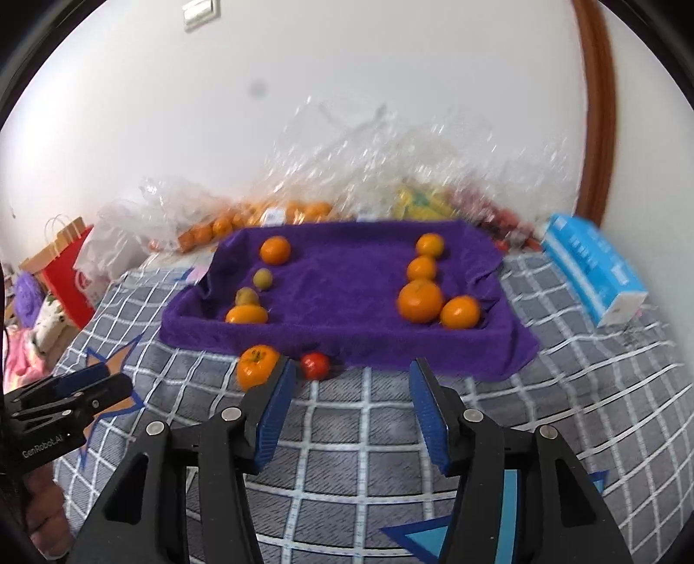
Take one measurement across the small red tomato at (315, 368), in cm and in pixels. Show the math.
Physical span ~ 2.3 cm
Endpoints: (315, 352), (315, 380)
Span in the image = 380 - 352 = 28 px
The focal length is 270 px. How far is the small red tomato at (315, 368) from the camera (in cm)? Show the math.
Depth = focal length * physical span / span in the image = 270 * 2.3 / 28 = 22.2 cm
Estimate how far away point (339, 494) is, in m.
0.139
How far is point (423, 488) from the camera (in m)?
0.136
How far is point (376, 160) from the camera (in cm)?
38.1
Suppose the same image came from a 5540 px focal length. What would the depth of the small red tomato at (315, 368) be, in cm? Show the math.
Depth = focal length * physical span / span in the image = 5540 * 2.3 / 28 = 455.1 cm
